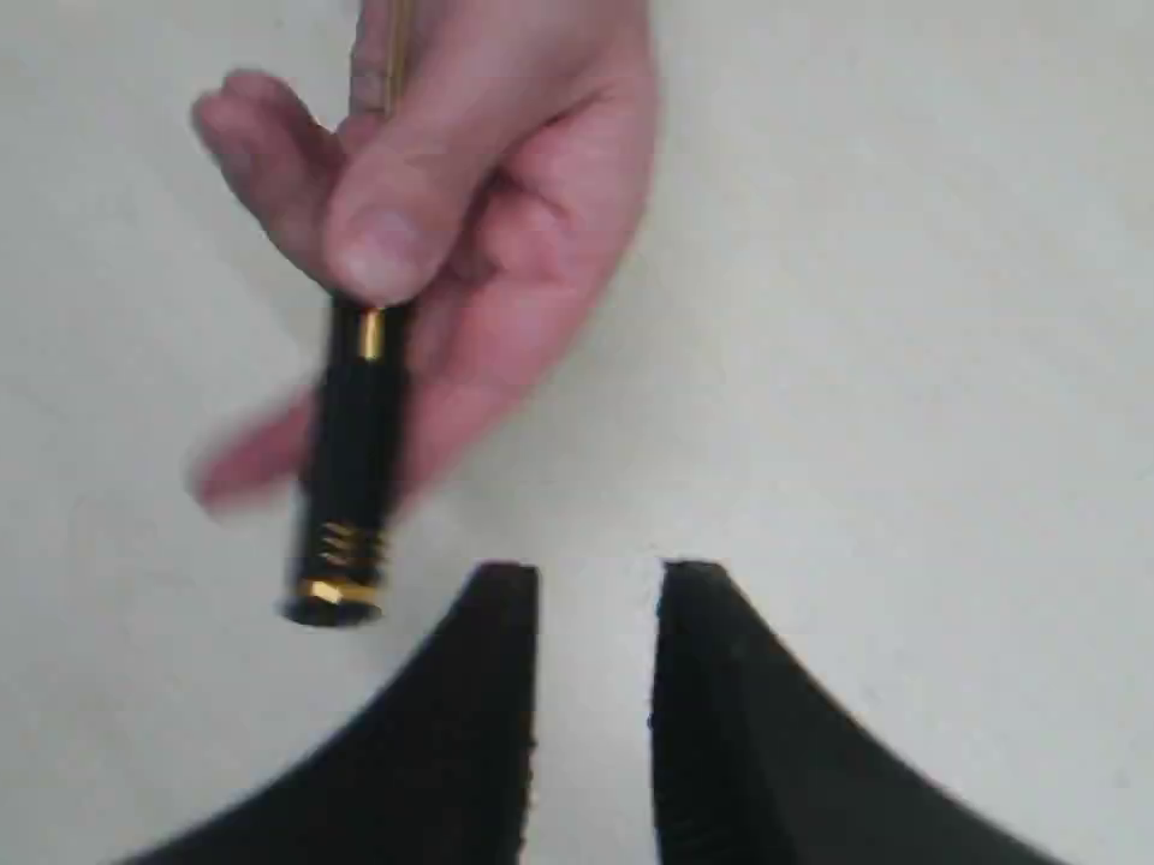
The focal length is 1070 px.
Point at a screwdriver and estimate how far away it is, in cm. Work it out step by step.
Position in the image: (349, 457)
Endpoints: (309, 457), (396, 469)
Apparent size = √((396 - 309)² + (469 - 457)²) = 88 px
Actual size ≈ 1.5 cm
Depth = focal length × actual size / apparent size = 1070 × 1.5 / 88 = 18.2 cm
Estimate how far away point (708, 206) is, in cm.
35.8
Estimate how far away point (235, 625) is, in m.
0.327
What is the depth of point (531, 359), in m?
0.198
